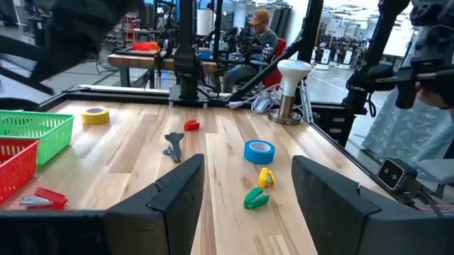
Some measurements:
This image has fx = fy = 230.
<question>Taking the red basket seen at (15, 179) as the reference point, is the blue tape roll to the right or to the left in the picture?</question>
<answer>Right</answer>
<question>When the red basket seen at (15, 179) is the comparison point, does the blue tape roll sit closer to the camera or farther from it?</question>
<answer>Farther</answer>
